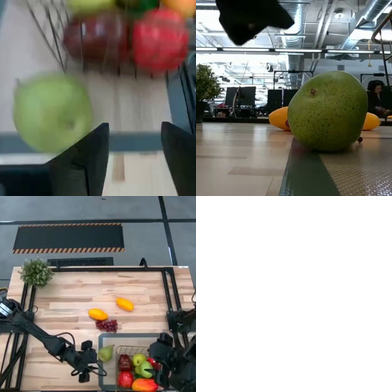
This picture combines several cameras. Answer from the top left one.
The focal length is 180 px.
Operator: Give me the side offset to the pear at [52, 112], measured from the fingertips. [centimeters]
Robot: 6.9 to the left
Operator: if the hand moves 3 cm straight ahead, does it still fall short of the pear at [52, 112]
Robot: yep
